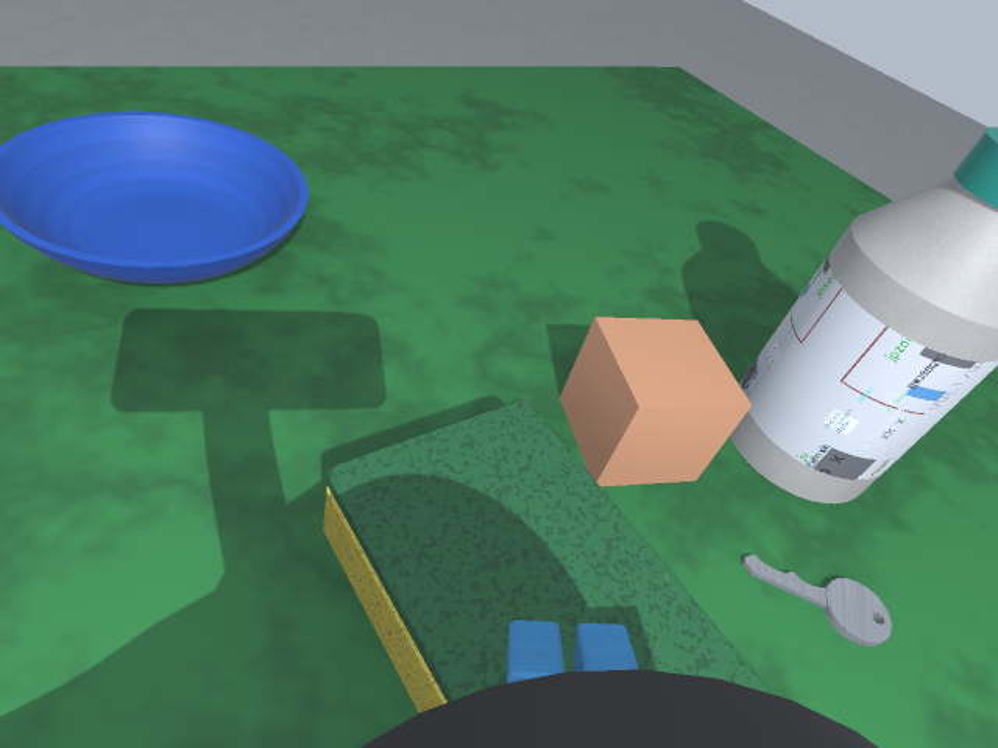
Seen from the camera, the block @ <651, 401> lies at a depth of 19.5 centimetres.
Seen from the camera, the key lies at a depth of 20.6 centimetres.
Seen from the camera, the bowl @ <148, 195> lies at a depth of 26.9 centimetres.
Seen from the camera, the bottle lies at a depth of 19.6 centimetres.
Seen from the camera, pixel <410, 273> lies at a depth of 28.0 centimetres.
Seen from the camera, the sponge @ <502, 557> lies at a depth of 16.0 centimetres.
